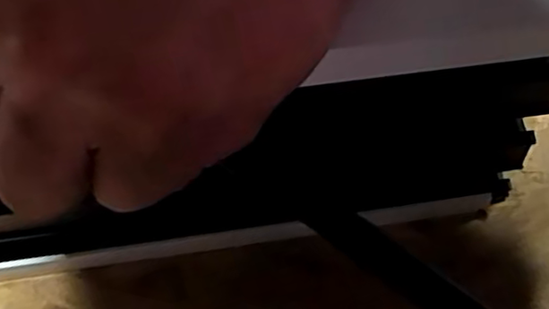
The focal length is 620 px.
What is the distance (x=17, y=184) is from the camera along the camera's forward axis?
15.2 centimetres

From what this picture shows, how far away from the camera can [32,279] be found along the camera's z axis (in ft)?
0.983

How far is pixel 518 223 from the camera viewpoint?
0.904ft

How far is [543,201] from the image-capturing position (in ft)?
0.915

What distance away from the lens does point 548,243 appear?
26.9cm

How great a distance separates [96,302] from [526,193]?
0.669 ft

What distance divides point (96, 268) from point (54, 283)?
1.9cm

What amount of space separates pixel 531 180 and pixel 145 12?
0.720 feet

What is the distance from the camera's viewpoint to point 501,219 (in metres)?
0.277

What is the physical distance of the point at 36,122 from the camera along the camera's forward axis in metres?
0.137

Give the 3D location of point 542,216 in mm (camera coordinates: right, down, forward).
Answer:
(127, 29, 275)

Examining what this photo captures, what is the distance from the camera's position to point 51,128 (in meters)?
0.138

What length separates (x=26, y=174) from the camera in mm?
149

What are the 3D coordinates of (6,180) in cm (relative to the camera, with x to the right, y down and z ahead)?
(-5.9, 0.6, 15.2)

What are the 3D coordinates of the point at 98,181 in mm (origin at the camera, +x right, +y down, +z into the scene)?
(-39, 6, 149)

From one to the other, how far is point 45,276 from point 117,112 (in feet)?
0.639
